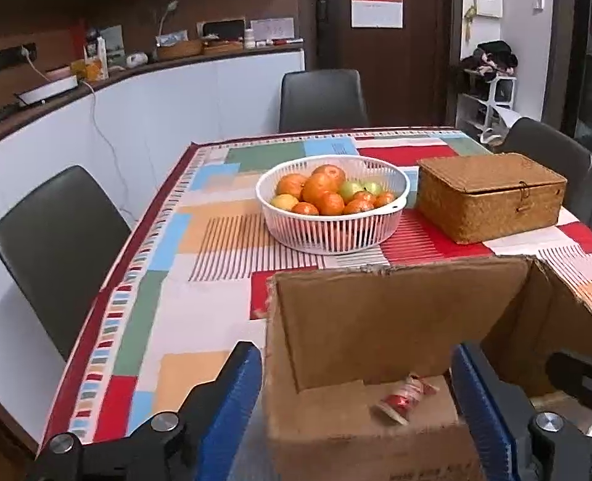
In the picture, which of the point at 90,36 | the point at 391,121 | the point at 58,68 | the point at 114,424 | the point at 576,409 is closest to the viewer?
the point at 576,409

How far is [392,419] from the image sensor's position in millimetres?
319

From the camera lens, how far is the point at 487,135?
192.7cm

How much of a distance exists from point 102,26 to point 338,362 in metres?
2.387

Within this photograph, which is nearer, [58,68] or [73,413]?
[73,413]

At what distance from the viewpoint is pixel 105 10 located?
176.0cm

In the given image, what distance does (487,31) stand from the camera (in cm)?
190.1

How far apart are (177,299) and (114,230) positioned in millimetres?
505

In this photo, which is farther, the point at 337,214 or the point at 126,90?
the point at 126,90

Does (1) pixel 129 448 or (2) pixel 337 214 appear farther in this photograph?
(2) pixel 337 214

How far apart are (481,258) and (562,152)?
66.9cm

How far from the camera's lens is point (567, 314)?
0.776 feet

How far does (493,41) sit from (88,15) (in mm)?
2531

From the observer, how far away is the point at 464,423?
16.2 cm

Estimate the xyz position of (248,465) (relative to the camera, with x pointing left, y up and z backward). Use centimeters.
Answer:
(5.0, -20.2, -30.0)

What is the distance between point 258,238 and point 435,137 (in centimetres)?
71.5

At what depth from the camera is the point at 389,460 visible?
0.181 metres

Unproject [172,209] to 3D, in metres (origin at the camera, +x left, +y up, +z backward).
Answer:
(0.258, 0.065, -0.758)

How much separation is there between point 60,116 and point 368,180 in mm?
1104

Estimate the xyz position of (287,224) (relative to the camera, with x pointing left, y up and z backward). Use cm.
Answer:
(1.2, 2.4, -55.7)

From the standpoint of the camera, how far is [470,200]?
52.0 centimetres

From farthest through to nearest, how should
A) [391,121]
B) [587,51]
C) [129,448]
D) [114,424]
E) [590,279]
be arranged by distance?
[391,121]
[587,51]
[590,279]
[114,424]
[129,448]

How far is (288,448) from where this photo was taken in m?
0.172
